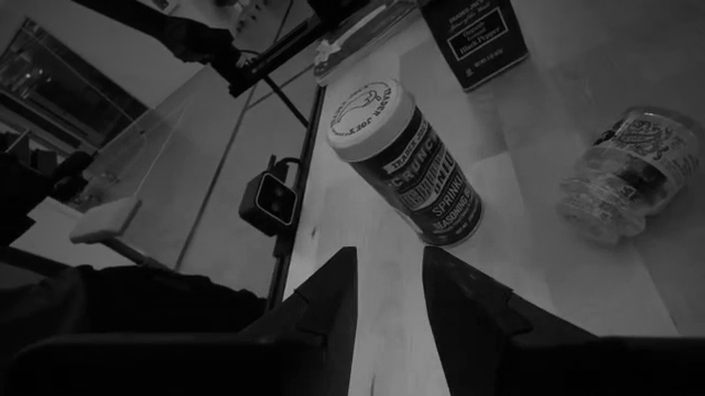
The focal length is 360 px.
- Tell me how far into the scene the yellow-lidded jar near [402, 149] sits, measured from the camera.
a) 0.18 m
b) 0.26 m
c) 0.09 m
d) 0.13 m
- a
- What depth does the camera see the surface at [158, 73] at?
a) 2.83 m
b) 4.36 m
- b
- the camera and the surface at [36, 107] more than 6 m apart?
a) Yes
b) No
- b
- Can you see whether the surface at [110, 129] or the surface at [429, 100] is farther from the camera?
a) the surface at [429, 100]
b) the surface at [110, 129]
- b
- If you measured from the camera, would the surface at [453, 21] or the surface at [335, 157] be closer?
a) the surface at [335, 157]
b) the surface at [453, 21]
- b
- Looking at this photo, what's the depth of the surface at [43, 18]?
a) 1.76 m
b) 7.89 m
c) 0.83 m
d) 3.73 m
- d
